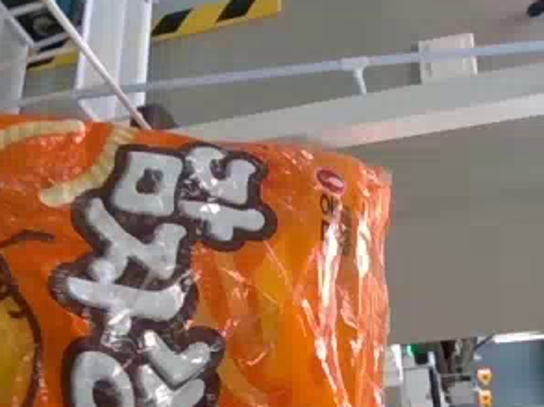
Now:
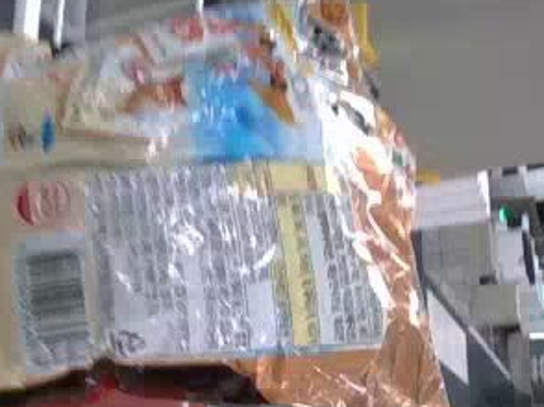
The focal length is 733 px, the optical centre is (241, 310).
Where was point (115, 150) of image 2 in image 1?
out of view
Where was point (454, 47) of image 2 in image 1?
hidden
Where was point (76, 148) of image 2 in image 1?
out of view
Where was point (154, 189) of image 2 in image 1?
out of view
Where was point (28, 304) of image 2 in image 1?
out of view
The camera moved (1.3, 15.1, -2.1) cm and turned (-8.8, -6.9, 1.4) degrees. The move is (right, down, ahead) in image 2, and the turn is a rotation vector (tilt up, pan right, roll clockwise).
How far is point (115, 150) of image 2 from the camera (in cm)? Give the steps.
Same point in image 1: out of view, so can't triangulate
Depth by eye ≈ 21.7 cm
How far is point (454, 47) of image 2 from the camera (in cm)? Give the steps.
Same point in image 1: hidden, so can't triangulate
Depth by eye ≈ 156.7 cm
